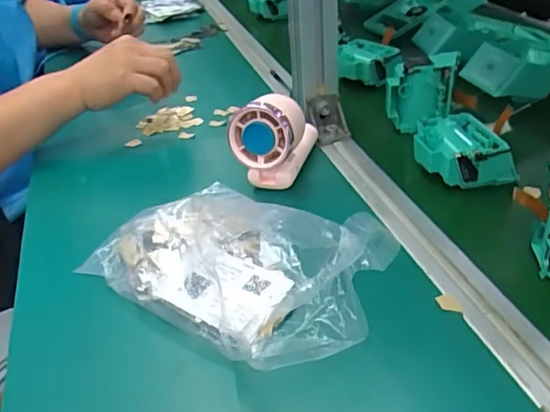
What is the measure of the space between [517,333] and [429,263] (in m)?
0.079

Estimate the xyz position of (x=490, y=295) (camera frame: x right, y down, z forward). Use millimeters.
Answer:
(149, 62, 392)

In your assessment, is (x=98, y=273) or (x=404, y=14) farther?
(x=404, y=14)

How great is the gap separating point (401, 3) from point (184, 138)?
0.505m

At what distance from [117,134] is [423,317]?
0.437 metres

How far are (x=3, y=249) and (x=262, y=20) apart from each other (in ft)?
1.936

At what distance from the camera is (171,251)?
0.419 metres

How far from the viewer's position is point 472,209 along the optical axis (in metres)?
0.509

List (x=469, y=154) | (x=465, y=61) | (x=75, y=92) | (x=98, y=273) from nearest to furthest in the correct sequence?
(x=98, y=273), (x=469, y=154), (x=75, y=92), (x=465, y=61)

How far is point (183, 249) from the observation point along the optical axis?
16.73 inches

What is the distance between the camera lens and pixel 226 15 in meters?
1.082

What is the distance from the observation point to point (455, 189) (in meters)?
0.517

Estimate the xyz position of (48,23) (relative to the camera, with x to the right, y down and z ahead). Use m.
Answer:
(-0.364, -0.293, 0.879)

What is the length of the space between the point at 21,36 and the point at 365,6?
0.582 m

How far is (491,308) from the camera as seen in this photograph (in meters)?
0.381

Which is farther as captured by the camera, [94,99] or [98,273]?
[94,99]

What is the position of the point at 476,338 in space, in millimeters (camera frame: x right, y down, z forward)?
(128, 84, 359)

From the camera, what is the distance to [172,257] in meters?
0.417

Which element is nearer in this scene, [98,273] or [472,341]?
[472,341]

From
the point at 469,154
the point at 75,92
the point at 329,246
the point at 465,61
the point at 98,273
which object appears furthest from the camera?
the point at 465,61

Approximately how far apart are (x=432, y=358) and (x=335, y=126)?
309mm

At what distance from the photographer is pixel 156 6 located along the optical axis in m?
1.081

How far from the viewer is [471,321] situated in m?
0.371
